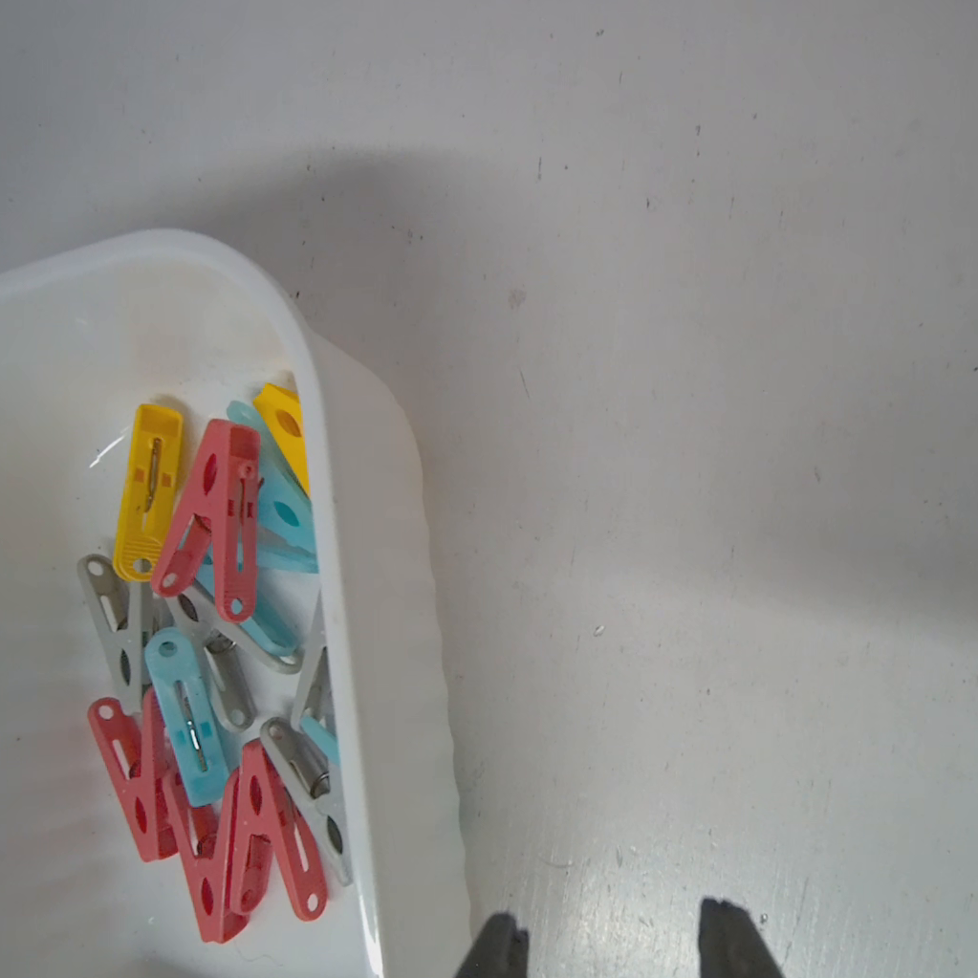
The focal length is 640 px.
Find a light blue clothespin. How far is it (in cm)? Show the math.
Position in the image: (205, 753)
Edge pixels: (162, 630), (221, 797)
Span in the image = √((221 - 162)² + (797 - 630)²) = 177 px
Real span ≈ 5.3 cm
Distance = focal length · real span / span in the image = 640 · 5.3 / 177 = 19.2 cm
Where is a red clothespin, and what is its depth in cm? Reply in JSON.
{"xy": [217, 503], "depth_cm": 19.4}
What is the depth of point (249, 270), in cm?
14.4
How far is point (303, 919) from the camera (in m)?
0.20
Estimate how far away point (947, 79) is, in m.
0.16
